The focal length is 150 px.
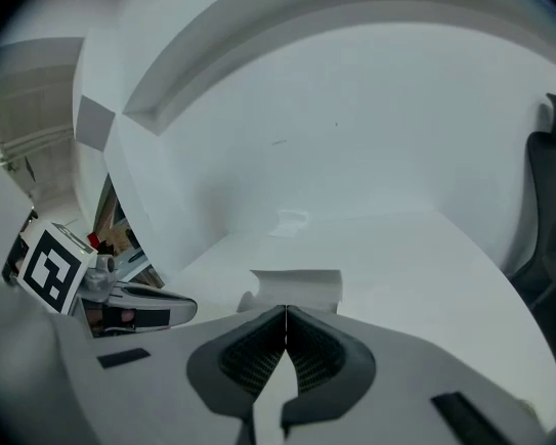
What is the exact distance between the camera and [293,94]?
1.196ft

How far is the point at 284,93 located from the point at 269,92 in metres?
0.046

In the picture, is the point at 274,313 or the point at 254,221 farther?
the point at 254,221

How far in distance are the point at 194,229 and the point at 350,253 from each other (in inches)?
30.05

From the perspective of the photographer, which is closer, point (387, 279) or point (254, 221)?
point (387, 279)

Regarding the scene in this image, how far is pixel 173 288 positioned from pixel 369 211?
624mm

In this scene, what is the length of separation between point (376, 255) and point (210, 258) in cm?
49.7

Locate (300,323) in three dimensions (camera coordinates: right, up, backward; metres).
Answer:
(0.012, -0.059, -0.078)

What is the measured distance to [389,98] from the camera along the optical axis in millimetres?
275

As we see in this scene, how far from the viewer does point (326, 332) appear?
0.200 ft

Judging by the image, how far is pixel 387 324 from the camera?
0.481ft

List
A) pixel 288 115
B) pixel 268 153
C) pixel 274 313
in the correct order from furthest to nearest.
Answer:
pixel 268 153, pixel 288 115, pixel 274 313

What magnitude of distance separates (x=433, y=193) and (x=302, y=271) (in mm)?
445

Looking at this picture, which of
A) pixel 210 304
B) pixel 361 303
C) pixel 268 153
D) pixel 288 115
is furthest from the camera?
pixel 268 153

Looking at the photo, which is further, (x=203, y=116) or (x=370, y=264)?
(x=203, y=116)

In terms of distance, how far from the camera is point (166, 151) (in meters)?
0.638

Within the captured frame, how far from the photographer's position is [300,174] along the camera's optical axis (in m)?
0.457

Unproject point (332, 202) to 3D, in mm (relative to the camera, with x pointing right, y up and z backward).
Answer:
(165, 64, -453)

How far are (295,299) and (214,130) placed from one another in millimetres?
592

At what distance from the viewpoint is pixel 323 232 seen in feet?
1.412

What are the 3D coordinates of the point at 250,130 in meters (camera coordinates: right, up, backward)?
(-0.092, 0.296, -0.457)

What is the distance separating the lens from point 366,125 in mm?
330

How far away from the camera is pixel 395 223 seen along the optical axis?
1.123ft
